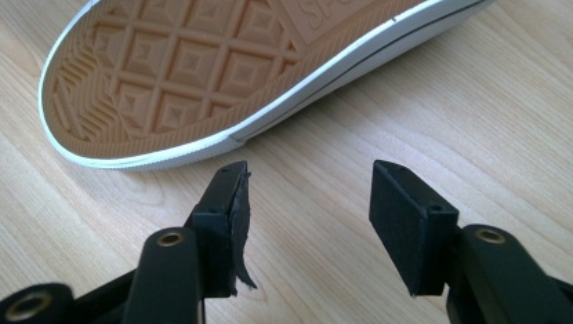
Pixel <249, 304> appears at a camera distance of 15.2 cm.
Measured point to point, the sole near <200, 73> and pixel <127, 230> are 9.8 cm apart.
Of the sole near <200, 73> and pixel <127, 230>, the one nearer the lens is the sole near <200, 73>.
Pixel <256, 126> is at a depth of 12.8 cm.
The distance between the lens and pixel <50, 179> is 17.2 cm.
